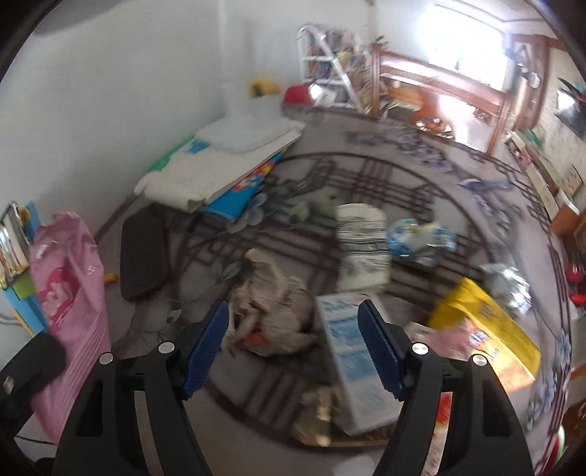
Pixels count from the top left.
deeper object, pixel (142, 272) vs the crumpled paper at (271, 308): Pixel (142, 272)
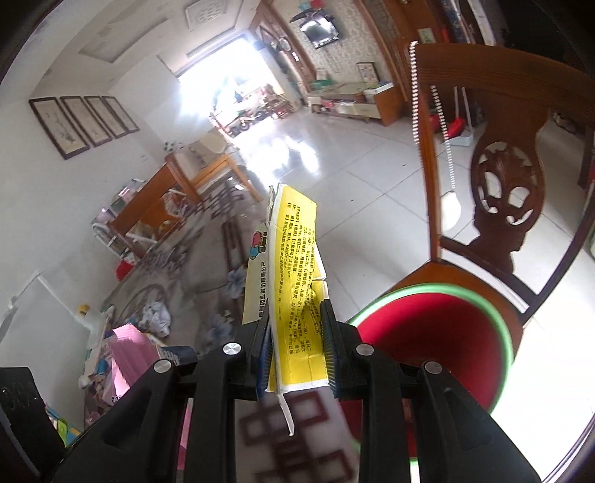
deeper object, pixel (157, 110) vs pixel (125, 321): Pixel (157, 110)
